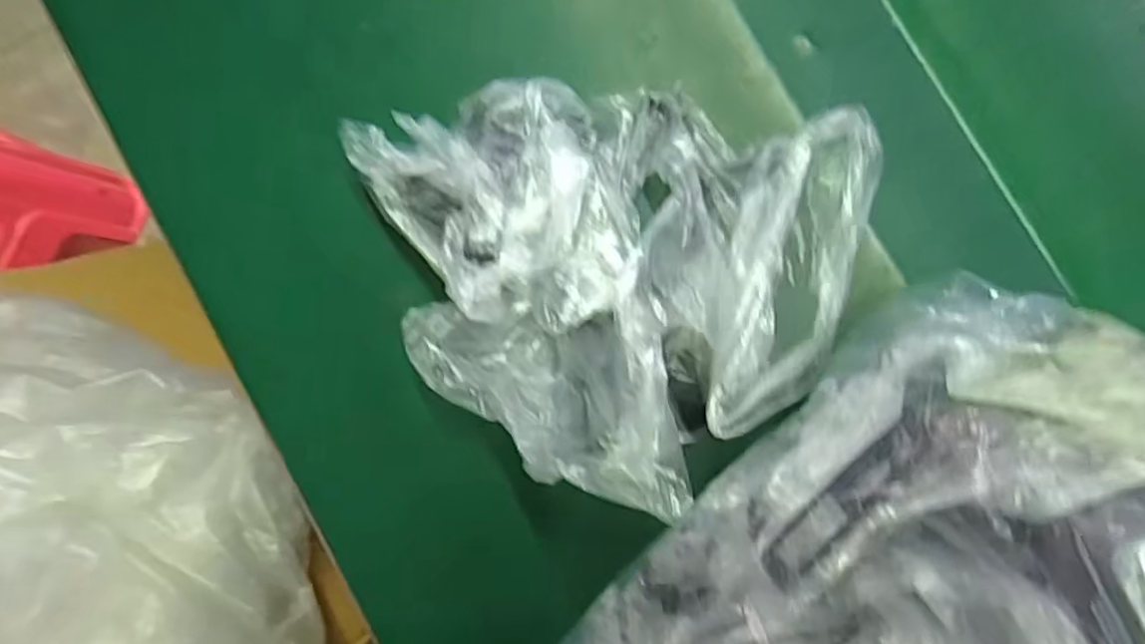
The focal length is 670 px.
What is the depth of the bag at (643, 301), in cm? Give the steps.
Opposite edges: (341, 142), (881, 142)
Actual size ≈ 18.9 cm
Size in the image = 881 - 341 = 540 px
Distance = focal length * actual size / size in the image = 670 * 18.9 / 540 = 23.4 cm
